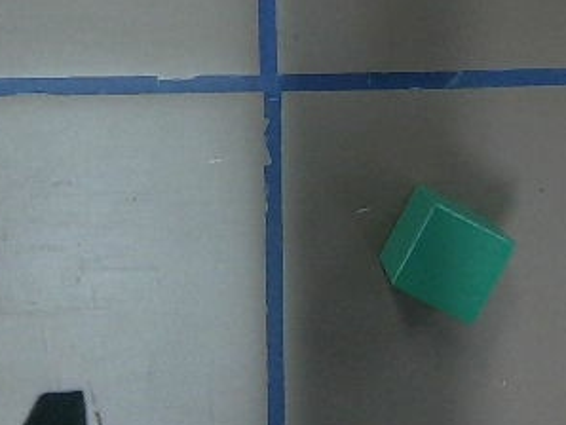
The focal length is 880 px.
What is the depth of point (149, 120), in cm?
49.2
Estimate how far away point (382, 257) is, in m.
0.494
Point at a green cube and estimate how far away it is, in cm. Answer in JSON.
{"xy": [447, 255], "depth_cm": 45.5}
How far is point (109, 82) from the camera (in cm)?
48.9
